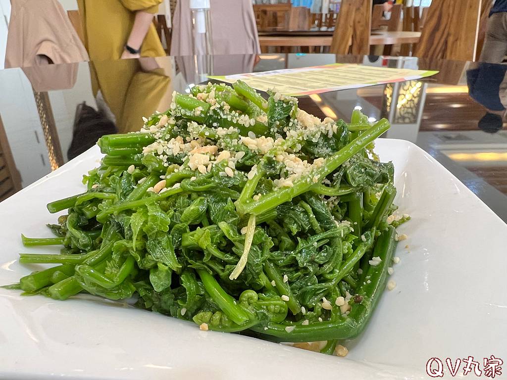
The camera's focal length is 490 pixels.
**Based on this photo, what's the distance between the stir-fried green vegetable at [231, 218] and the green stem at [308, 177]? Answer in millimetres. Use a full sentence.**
Between the stir-fried green vegetable at [231, 218] and the green stem at [308, 177], the distance is 37 mm.

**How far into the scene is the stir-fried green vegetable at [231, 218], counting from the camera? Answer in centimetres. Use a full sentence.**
The distance between the lens and the stir-fried green vegetable at [231, 218] is 20.7 cm.

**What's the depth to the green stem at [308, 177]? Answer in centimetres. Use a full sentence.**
The green stem at [308, 177] lies at roughly 20.8 cm from the camera.

